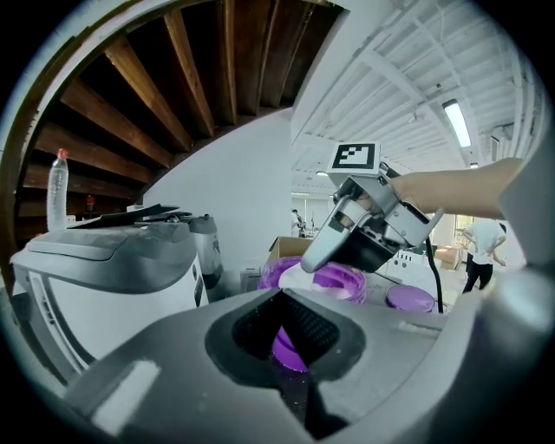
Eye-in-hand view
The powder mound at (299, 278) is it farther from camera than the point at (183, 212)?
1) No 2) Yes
1

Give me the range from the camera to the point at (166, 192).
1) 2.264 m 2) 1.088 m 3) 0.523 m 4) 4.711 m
2

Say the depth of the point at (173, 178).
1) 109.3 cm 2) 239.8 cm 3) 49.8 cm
1

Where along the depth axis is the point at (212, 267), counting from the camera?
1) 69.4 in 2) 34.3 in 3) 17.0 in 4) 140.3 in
2

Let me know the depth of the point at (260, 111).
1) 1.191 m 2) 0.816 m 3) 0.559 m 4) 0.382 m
1

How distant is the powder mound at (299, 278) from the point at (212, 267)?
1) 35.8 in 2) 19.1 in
1

